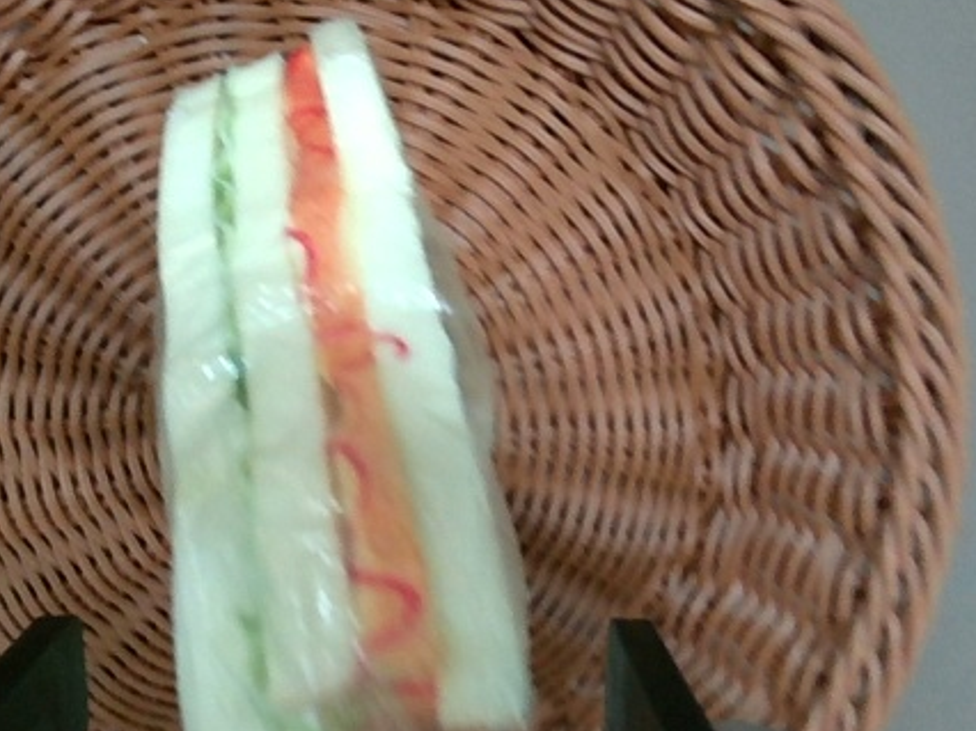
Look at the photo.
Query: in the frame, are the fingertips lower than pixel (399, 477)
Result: Yes.
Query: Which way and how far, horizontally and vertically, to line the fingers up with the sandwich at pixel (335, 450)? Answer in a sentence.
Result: Aiming the tool tip at the sandwich at pixel (335, 450) without moving forward requires 0 millimetres to the left and 42 millimetres up.
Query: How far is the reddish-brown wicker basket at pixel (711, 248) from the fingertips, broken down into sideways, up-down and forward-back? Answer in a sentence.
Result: Getting the fingertips onto the reddish-brown wicker basket at pixel (711, 248) requires moving 85 millimetres to the right, 67 millimetres up and 68 millimetres forward.
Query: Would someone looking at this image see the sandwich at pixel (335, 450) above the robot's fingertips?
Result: Yes.
